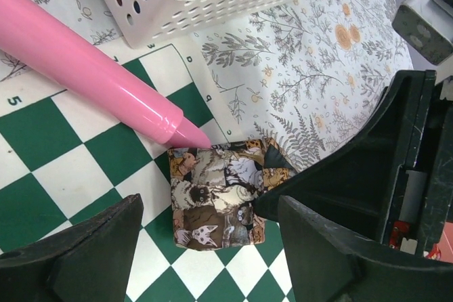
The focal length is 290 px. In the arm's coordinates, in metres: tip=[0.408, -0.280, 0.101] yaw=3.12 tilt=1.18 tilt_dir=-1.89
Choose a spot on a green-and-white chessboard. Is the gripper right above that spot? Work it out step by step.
Green-and-white chessboard: at (34, 160)
Going straight down, the gripper lands at: (143, 210)
Offset right in the picture: about -0.074 m
Offset up in the picture: about 0.028 m
Picture right, in the arm's axes = (cos(yaw), sin(yaw)) = (cos(3.12), sin(3.12)) = (-1.000, 0.022)
Picture up, in the arm's axes = (-sin(yaw), cos(yaw)) = (-0.022, -1.000)
Move = offset right * picture right + offset up * picture up = -0.074 * (-1.000, 0.022) + 0.028 * (-0.022, -1.000) = (0.073, -0.030) m
Target = tip + move = (0.408, -0.280) + (0.073, -0.030) = (0.481, -0.310) m
Distance to move = sqrt(0.073^2 + (-0.030)^2) = 0.079 m
Lined up (within 0.02 m)? 0.079 >= 0.02, so no
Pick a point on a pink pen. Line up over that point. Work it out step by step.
Pink pen: at (11, 23)
Going straight down, the gripper lands at: (143, 210)
Offset right in the picture: about -0.095 m
Offset up in the picture: about 0.096 m
Picture right, in the arm's axes = (cos(yaw), sin(yaw)) = (cos(3.12), sin(3.12)) = (-1.000, 0.022)
Picture up, in the arm's axes = (-sin(yaw), cos(yaw)) = (-0.022, -1.000)
Move = offset right * picture right + offset up * picture up = -0.095 * (-1.000, 0.022) + 0.096 * (-0.022, -1.000) = (0.093, -0.098) m
Target = tip + move = (0.408, -0.280) + (0.093, -0.098) = (0.501, -0.378) m
Distance to move = sqrt(0.093^2 + (-0.098)^2) = 0.135 m
Lined up already (within 0.02 m)? 0.135 >= 0.02, so no
